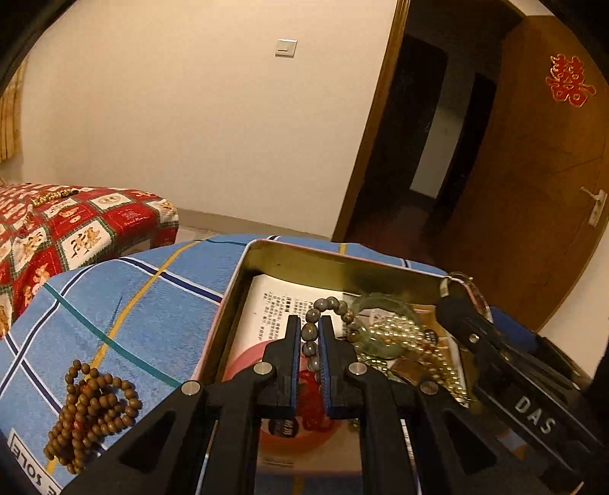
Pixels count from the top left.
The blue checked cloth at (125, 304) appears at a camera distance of 14.4 cm.
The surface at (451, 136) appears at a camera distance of 211.0 cm.
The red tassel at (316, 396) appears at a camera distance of 11.0 cm.
